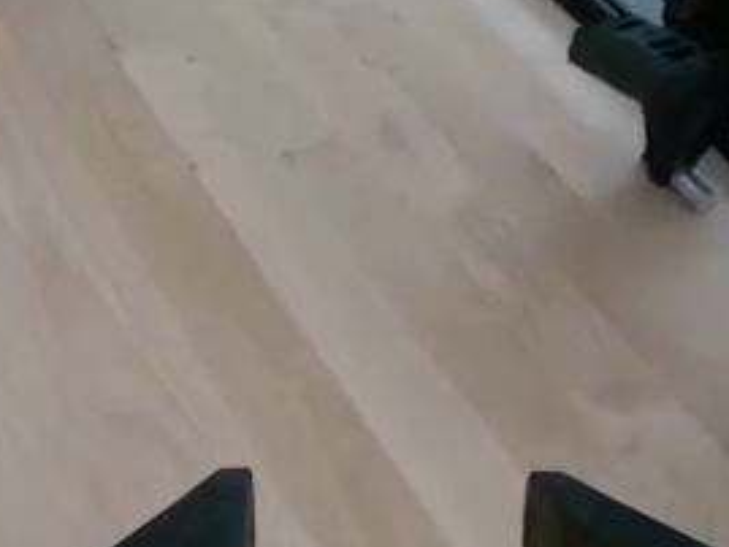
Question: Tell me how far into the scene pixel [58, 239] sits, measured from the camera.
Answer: It's roughly 0.39 metres from the lens.

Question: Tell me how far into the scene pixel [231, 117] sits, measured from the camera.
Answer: It's roughly 0.47 metres from the lens.

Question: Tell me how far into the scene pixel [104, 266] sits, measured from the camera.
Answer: It's roughly 0.38 metres from the lens.

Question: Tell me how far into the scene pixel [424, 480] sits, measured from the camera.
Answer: It's roughly 0.35 metres from the lens.

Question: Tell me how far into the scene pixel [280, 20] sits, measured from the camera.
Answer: It's roughly 0.53 metres from the lens.

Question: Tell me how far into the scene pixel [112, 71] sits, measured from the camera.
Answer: It's roughly 0.47 metres from the lens.

